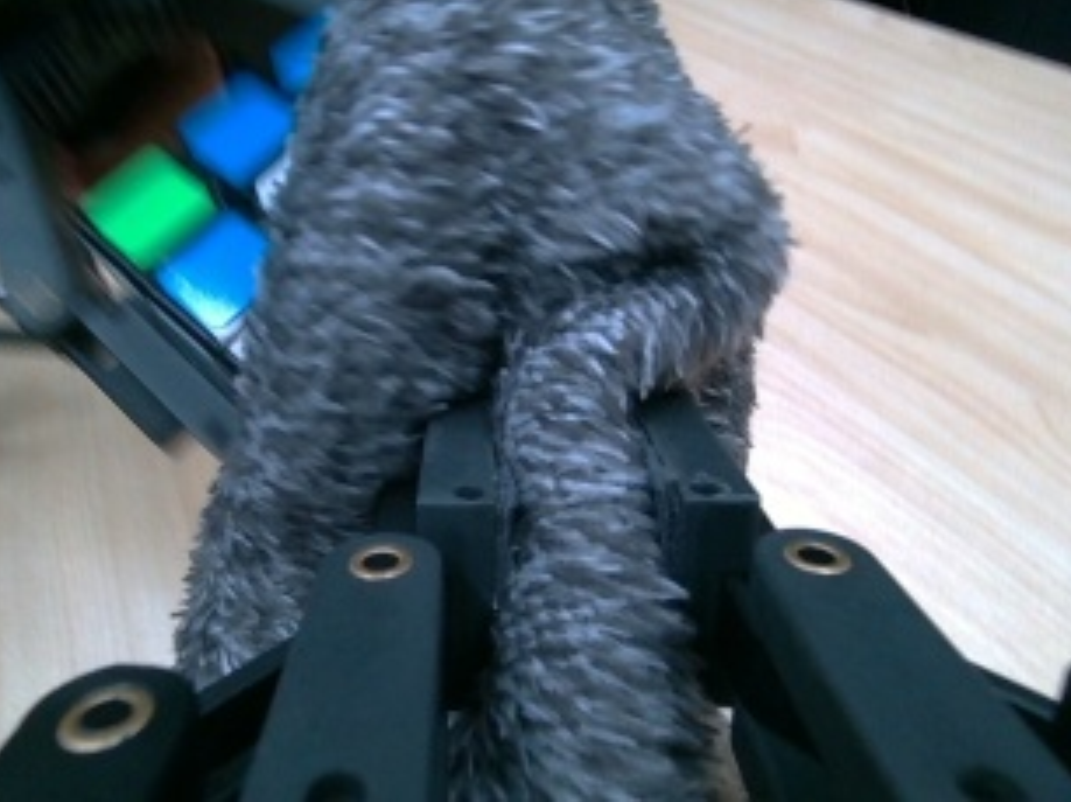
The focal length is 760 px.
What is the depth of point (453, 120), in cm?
8.4
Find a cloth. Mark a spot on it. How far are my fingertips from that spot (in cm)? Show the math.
Where the fingertips would meet: at (551, 439), depth ~ 11.2 cm
Cloth: at (505, 225), depth ~ 8.7 cm
Forward = object depth - fingertip depth = 8.7 - 11.2 = -2.5 cm
Right of the fingertips ~ -0.7 cm
Down from the fingertips ~ -2.6 cm
Total distance = sqrt(forward**2 + right**2 + down**2) = sqrt((-2.5)**2 + (-0.7)**2 + (-2.6)**2) = 3.7 cm
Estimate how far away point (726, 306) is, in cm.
9.2
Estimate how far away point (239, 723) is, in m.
0.064
